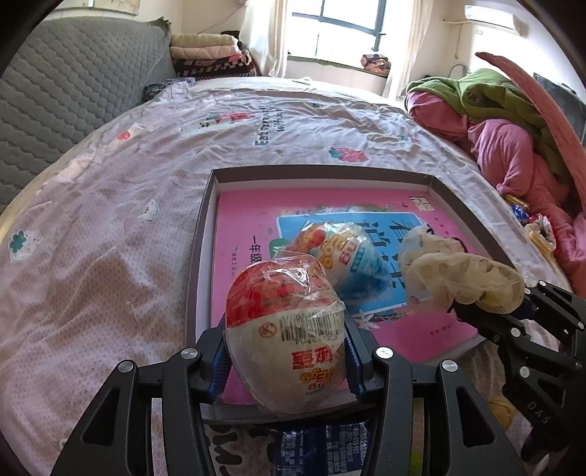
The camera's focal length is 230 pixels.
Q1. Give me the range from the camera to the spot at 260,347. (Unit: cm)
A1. Approximately 7.5 centimeters

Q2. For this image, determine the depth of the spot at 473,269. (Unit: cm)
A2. Approximately 9.6 centimeters

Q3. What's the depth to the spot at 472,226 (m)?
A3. Approximately 0.212 meters

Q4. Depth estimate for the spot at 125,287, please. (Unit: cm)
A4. Approximately 14.2 centimeters

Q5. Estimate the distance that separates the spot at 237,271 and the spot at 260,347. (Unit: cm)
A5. Approximately 9.9 centimeters

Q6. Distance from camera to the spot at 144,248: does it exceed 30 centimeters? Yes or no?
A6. No

